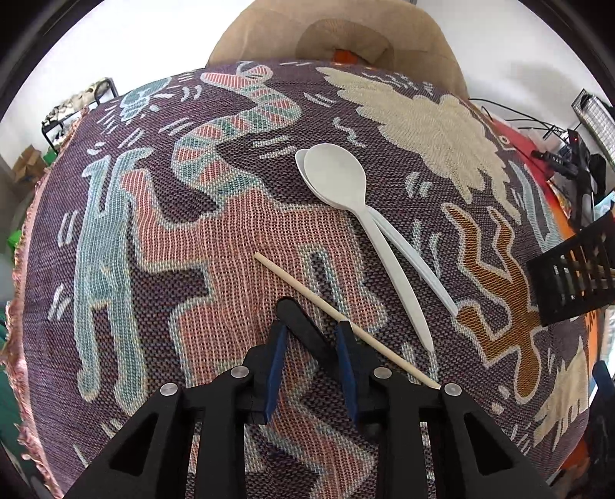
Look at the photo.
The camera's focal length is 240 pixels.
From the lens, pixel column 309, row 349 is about 4.8 inches away.
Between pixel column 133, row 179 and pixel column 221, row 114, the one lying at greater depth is pixel column 221, row 114.
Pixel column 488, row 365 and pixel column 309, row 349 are 5.5 inches apart.
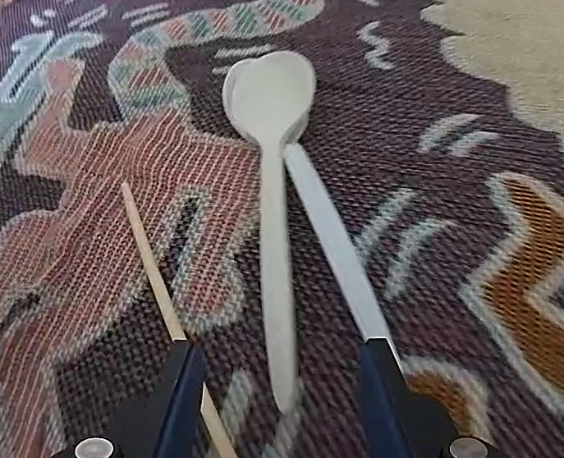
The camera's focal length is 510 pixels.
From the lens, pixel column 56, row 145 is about 9.6 inches away.
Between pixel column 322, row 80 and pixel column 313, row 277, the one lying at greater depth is pixel column 322, row 80.
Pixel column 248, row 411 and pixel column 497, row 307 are 3.4 inches apart.
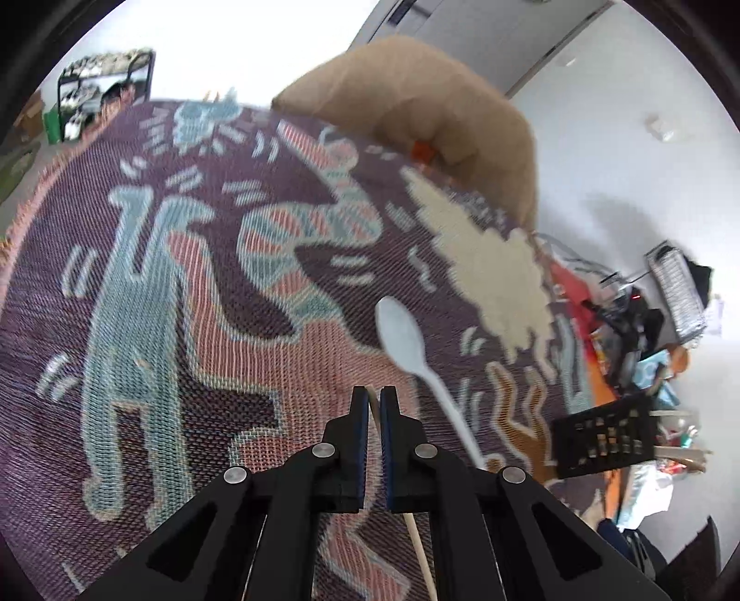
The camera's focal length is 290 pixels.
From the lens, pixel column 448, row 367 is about 8.6 inches away.
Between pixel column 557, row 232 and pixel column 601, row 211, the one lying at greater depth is pixel column 557, row 232.
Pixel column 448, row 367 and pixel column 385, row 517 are 4.9 inches apart.
